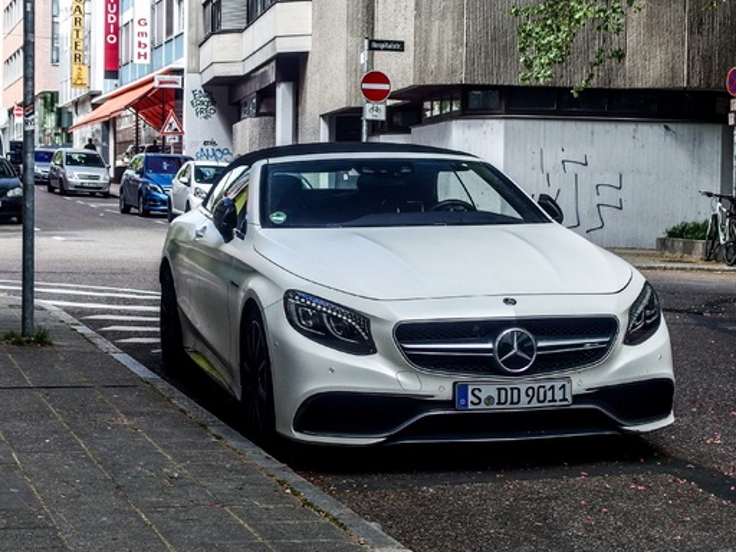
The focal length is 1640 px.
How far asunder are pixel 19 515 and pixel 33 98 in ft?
20.1

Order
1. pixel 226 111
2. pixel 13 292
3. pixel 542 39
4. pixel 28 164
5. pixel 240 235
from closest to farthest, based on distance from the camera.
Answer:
pixel 240 235, pixel 28 164, pixel 13 292, pixel 542 39, pixel 226 111

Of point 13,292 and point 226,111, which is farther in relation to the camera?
point 226,111

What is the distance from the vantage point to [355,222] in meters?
8.39

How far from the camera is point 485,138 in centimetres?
3015

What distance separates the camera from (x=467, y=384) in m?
7.04

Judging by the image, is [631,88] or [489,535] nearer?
[489,535]

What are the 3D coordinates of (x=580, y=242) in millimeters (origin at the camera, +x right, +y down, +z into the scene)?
(1062, -169, 8177)

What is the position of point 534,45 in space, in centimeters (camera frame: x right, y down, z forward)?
(282, -392, 2773)

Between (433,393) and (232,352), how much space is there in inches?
61.0

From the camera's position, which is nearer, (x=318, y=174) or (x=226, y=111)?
(x=318, y=174)

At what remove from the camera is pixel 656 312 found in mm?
7654

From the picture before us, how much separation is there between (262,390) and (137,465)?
3.23ft

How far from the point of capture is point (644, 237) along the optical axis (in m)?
30.1

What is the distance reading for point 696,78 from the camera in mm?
29440

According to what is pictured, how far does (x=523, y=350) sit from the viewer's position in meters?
7.08

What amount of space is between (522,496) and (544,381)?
597 millimetres

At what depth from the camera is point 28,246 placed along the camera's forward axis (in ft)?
37.1

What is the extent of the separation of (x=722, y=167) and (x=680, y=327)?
16746 millimetres

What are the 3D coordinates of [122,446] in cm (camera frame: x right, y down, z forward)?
(-107, 75, 719)

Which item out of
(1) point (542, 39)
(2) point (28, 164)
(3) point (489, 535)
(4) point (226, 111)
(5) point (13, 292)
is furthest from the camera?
(4) point (226, 111)

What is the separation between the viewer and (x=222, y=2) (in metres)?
53.9

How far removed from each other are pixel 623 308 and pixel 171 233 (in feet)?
13.2
